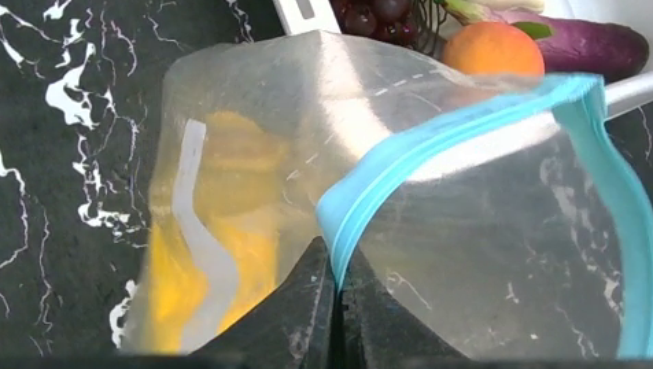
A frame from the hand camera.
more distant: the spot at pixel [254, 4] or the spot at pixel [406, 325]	the spot at pixel [254, 4]
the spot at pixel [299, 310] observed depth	9.8 cm
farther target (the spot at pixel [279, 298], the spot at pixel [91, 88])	the spot at pixel [91, 88]
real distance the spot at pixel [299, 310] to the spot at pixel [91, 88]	34.3 cm
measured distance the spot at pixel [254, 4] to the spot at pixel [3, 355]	27.9 cm
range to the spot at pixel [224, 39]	41.6 cm
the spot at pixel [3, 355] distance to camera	36.0 cm
